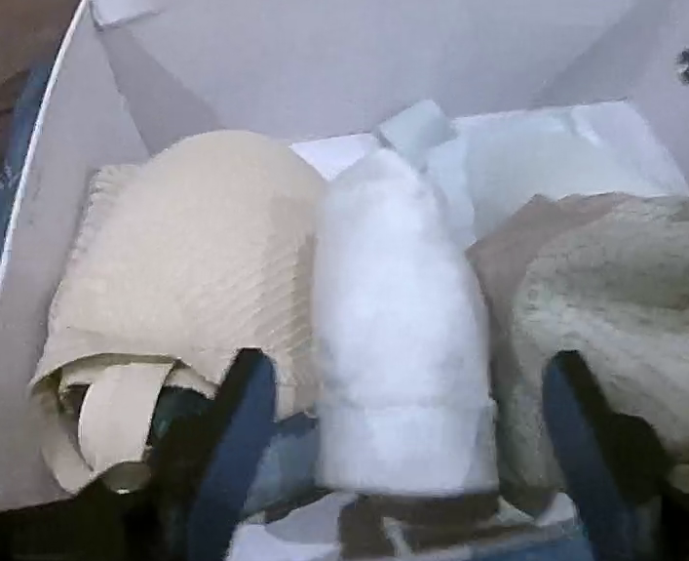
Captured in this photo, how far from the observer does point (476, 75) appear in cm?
29.2

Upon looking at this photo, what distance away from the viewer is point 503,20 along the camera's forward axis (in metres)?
0.263

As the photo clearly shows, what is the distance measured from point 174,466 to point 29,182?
0.133m

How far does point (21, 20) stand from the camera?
0.377 metres

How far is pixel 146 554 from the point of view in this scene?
0.244 feet

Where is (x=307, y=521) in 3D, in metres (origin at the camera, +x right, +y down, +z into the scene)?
(-0.016, 0.095, 0.224)

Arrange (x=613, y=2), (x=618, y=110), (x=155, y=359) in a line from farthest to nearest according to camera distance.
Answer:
(x=618, y=110), (x=613, y=2), (x=155, y=359)

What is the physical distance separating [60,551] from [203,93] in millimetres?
249

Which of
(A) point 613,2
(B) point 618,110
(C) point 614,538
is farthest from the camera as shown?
(B) point 618,110

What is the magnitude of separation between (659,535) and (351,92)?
0.863 ft

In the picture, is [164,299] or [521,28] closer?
[164,299]

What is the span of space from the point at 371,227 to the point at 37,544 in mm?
110

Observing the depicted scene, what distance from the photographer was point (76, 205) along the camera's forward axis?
0.685 feet

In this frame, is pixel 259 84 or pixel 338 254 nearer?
pixel 338 254

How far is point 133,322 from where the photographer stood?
16.2 centimetres

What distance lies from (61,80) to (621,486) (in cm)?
22.2

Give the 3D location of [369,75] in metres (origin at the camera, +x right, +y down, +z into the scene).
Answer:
(0.012, -0.101, 0.286)

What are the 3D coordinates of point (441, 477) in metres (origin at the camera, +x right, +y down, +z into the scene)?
(0.021, 0.046, 0.132)

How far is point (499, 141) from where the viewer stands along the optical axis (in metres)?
0.287

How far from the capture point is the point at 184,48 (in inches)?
10.13

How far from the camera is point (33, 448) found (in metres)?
0.150

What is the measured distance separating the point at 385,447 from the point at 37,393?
101 millimetres

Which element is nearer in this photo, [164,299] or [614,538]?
[614,538]
